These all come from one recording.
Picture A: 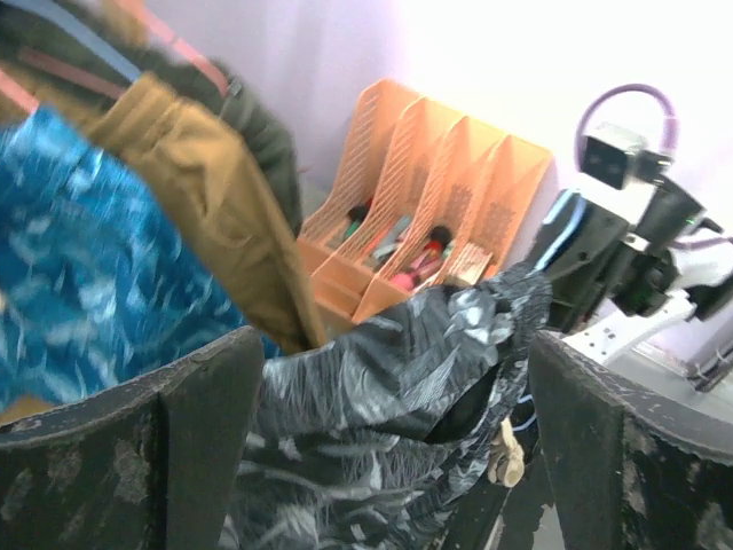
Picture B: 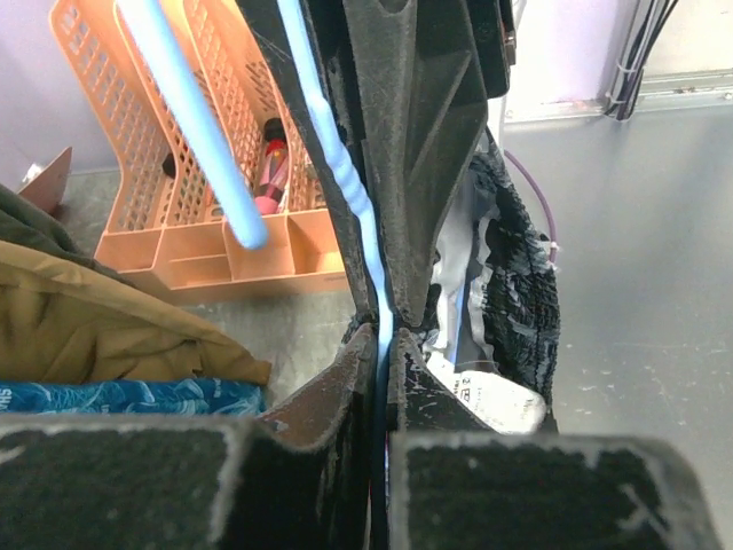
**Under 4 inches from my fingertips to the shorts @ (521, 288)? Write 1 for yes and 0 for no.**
0

